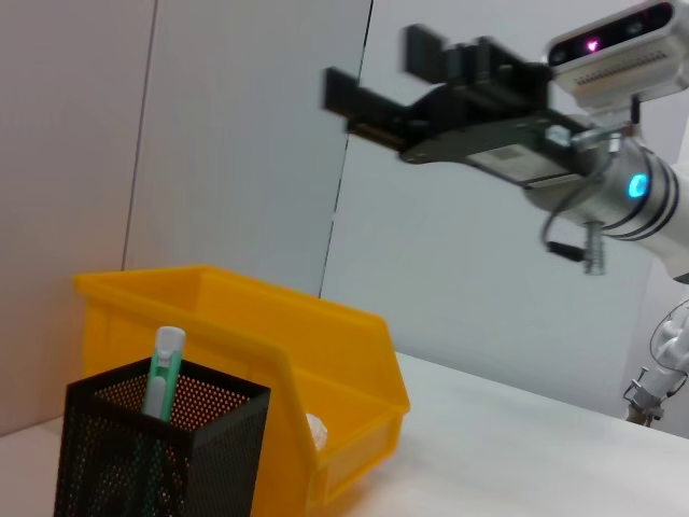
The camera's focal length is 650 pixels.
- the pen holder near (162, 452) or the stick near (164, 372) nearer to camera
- The pen holder is closest.
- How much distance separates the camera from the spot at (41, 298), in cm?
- The camera is 47.0 cm from the spot at (41, 298).
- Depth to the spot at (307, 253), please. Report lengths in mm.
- 845 mm or so.
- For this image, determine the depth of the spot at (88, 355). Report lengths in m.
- The depth is 0.469 m.
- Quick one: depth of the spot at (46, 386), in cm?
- Its depth is about 49.1 cm.
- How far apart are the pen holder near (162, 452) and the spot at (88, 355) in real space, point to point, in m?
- It's about 0.210 m.
